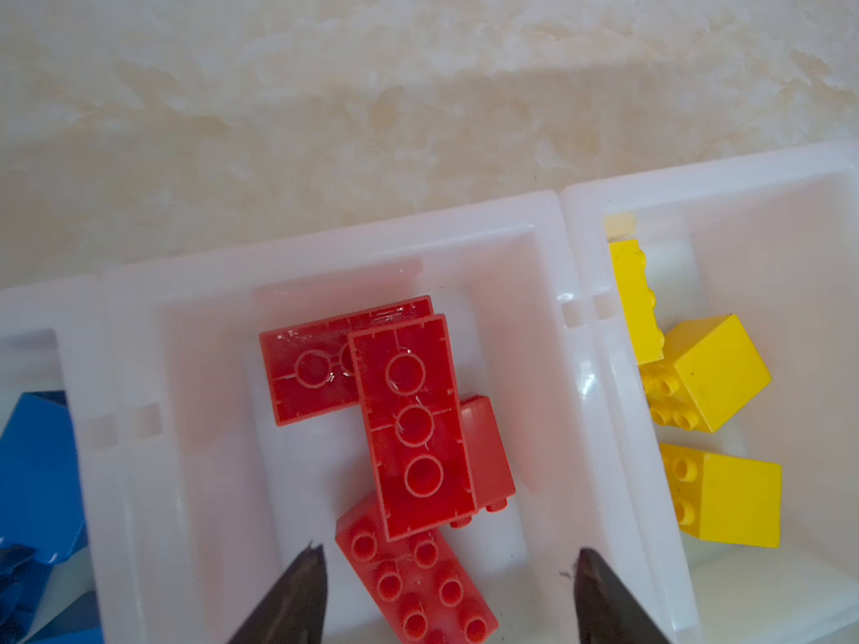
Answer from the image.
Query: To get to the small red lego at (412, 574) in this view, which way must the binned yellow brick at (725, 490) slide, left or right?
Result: left
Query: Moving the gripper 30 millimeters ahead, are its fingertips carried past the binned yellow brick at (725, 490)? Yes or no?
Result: no
